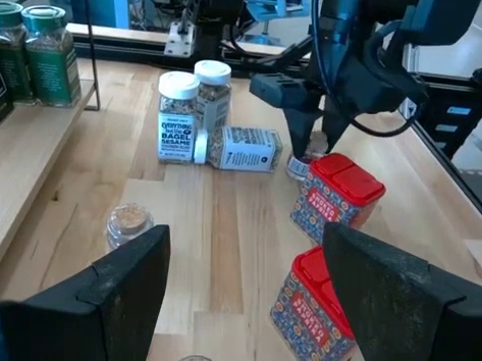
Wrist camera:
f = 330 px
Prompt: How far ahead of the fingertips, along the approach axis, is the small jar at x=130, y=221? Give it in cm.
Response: 15.0 centimeters.

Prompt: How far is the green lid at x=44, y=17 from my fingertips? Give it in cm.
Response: 35.7 centimeters.

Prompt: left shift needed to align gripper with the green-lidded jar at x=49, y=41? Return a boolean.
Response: True

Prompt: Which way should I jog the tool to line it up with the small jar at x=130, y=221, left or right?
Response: Left.

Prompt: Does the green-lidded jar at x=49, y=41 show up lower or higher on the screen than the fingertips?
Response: Higher.

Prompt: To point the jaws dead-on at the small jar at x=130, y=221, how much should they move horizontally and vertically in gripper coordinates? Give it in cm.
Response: 7.9 centimeters to the left and 7.0 centimeters down.

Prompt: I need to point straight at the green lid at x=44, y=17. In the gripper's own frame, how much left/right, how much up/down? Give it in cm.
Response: 18.9 centimeters to the left and 9.9 centimeters up.

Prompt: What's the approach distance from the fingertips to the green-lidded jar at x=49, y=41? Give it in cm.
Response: 29.3 centimeters.

